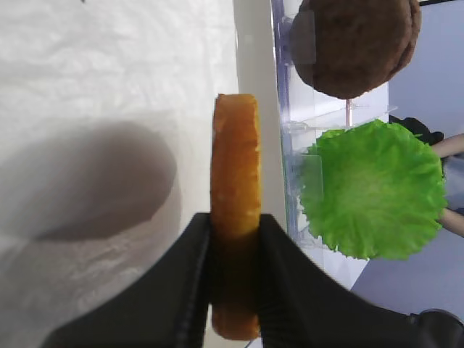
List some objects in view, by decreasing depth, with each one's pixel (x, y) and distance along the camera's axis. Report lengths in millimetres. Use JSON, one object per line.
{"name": "clear plastic container", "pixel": [306, 113], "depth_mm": 327}
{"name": "green toy lettuce", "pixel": [384, 190], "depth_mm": 293}
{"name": "brown toy patty", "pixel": [361, 44], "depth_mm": 254}

